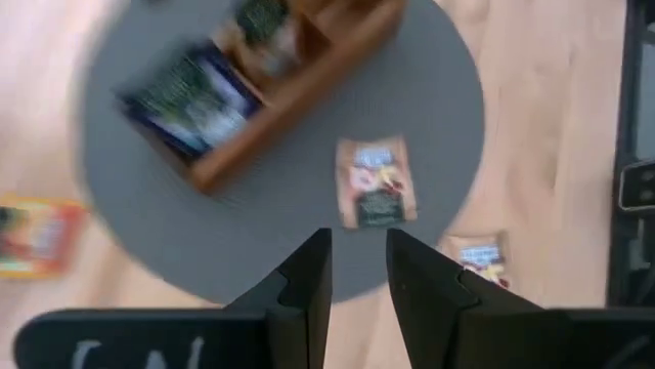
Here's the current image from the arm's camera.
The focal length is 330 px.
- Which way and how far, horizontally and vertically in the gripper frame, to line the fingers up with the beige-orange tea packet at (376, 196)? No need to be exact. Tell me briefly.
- The gripper should go 3 centimetres right and 5 centimetres down.
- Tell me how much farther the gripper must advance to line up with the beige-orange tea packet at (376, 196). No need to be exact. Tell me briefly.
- 17 centimetres or so.
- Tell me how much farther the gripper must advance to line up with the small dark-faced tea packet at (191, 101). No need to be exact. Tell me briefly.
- 14 centimetres or so.
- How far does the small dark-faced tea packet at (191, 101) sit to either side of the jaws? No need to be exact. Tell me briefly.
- Roughly 11 centimetres left.
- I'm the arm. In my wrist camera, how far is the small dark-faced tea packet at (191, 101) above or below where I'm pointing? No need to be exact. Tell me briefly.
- The small dark-faced tea packet at (191, 101) is 3 centimetres up.
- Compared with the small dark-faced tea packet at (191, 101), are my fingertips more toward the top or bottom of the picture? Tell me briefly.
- The fingertips are nearer the bottom of the picture than the small dark-faced tea packet at (191, 101).
